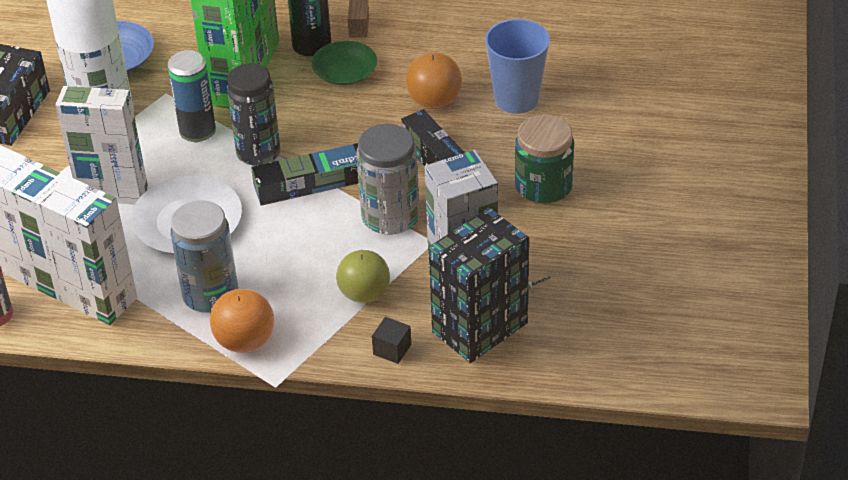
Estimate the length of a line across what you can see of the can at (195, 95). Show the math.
Real size ≈ 5.0 cm
Edge pixels: (174, 99), (210, 93)
Apparent size = √((210 - 174)² + (99 - 93)²) = 36 px
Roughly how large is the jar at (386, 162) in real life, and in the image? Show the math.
Real size ≈ 15.1 cm
Edge pixels: (384, 124), (392, 233)
Apparent size = √((392 - 384)² + (233 - 124)²) = 109 px
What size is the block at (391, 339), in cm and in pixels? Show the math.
Real size ≈ 4.9 cm
Edge pixels: (385, 358), (398, 321)
Apparent size = √((398 - 385)² + (358 - 321)²) = 39 px
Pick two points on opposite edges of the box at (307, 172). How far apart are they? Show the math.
Real size ≈ 5.4 cm
Edge pixels: (303, 155), (312, 193)
Apparent size = √((312 - 303)² + (193 - 155)²) = 39 px
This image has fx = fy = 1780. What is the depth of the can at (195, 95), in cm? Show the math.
Depth = focal length × real size / apparent size = 1780 × 5.0 / 36 = 247.2 cm
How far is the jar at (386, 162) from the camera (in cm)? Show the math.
Depth = focal length × real size / apparent size = 1780 × 15.1 / 109 = 246.6 cm
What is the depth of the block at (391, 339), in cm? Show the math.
Depth = focal length × real size / apparent size = 1780 × 4.9 / 39 = 223.6 cm
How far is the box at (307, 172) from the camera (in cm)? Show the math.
Depth = focal length × real size / apparent size = 1780 × 5.4 / 39 = 246.5 cm
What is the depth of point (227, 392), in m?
3.314
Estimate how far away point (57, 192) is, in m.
2.226
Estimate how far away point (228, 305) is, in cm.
223.4
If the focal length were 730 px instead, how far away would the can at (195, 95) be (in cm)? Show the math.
Depth = focal length × real size / apparent size = 730 × 5.0 / 36 = 101.4 cm
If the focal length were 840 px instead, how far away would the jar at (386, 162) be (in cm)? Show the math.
Depth = focal length × real size / apparent size = 840 × 15.1 / 109 = 116.4 cm
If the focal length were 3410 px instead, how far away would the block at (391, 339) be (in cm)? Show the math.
Depth = focal length × real size / apparent size = 3410 × 4.9 / 39 = 428.4 cm
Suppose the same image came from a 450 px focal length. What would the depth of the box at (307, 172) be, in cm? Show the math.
Depth = focal length × real size / apparent size = 450 × 5.4 / 39 = 62.3 cm
